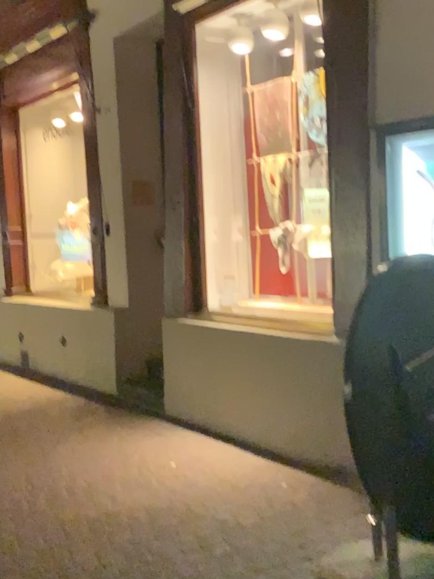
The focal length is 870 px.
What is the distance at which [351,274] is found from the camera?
14.7 feet

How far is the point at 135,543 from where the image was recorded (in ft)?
12.9

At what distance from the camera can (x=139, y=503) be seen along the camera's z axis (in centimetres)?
443

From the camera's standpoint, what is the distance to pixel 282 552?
12.1ft

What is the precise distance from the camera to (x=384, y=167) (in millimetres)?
4327

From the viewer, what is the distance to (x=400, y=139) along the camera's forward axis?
165 inches

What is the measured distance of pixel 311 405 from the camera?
479 centimetres

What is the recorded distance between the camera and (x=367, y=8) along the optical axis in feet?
14.0

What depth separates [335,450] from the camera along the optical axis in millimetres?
4643
